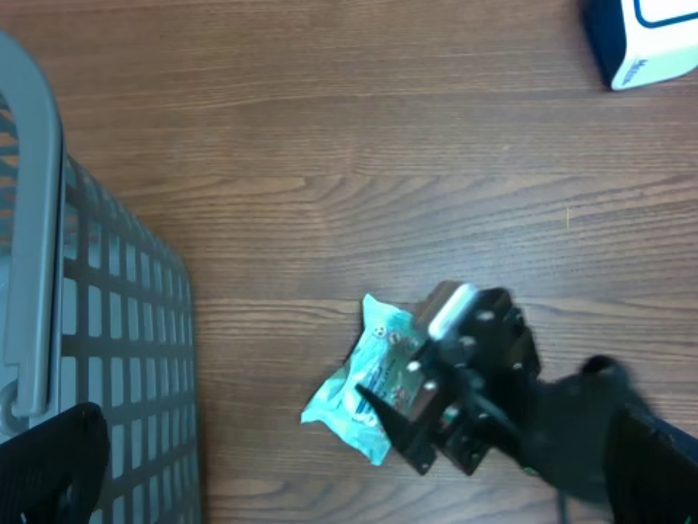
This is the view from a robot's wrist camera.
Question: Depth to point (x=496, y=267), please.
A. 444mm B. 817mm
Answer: A. 444mm

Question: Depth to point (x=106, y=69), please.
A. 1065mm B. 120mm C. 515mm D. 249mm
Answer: C. 515mm

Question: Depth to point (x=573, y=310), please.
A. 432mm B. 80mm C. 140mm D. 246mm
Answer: A. 432mm

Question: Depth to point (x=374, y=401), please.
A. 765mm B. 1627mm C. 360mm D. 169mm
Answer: C. 360mm

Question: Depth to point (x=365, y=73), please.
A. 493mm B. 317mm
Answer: A. 493mm

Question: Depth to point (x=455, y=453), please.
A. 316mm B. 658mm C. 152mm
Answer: A. 316mm

